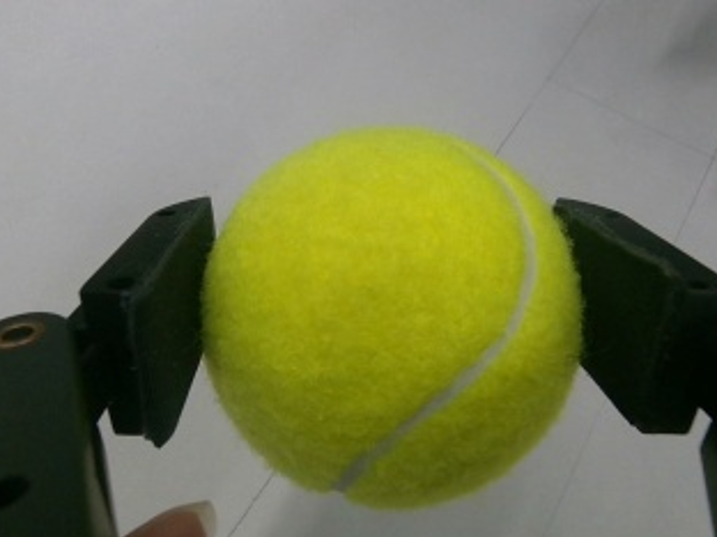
Quick one: is the yellow-green tennis ball at (x=391, y=285) under 3 cm wide? (yes/no)
No.
please estimate depth for the yellow-green tennis ball at (x=391, y=285)
7.8 cm.
